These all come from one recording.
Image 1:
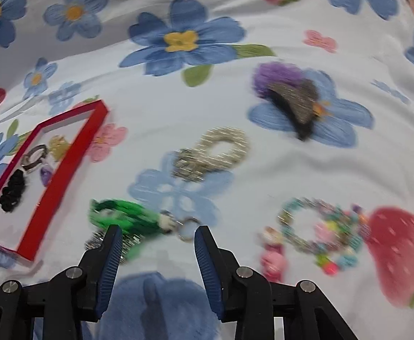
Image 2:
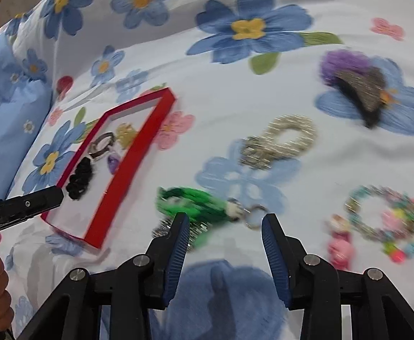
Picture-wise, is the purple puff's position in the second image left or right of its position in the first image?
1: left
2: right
2: right
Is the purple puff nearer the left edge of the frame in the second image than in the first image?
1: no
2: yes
1: no
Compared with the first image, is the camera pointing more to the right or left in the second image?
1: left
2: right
1: left
